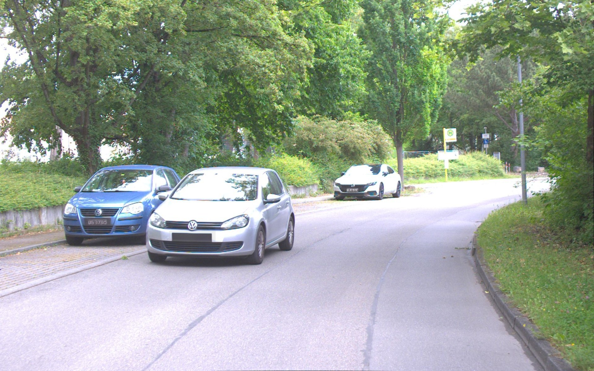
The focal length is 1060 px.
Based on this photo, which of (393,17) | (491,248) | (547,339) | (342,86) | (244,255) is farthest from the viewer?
(393,17)

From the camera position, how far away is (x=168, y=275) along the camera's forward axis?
573 inches

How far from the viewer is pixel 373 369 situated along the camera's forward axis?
8.13 metres

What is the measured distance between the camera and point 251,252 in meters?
16.0

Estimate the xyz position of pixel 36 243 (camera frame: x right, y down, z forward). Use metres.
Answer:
(-4.67, 1.10, 19.18)

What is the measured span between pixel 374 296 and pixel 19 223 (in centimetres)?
1075

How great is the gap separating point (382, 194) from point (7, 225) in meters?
22.1

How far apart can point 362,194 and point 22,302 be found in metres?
29.9

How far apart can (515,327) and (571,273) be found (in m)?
3.08

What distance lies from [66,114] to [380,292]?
1694cm

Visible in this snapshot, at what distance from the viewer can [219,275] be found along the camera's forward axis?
48.1 feet

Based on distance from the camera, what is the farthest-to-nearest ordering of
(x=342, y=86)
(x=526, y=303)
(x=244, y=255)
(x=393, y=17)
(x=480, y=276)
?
(x=393, y=17), (x=342, y=86), (x=244, y=255), (x=480, y=276), (x=526, y=303)

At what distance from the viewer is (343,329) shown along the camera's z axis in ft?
32.9

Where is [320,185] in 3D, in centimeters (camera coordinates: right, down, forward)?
(107, 16, 4382)

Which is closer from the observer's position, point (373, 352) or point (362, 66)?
point (373, 352)

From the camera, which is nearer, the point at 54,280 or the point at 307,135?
the point at 54,280

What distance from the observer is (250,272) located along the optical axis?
15.2 meters

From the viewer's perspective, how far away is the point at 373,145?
2023 inches

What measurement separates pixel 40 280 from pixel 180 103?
17590 millimetres

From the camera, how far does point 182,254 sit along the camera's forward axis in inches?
633

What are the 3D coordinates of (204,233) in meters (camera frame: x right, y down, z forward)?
(-1.35, 0.76, 15.79)

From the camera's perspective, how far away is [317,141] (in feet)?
159

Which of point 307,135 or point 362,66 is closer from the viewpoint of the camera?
point 362,66
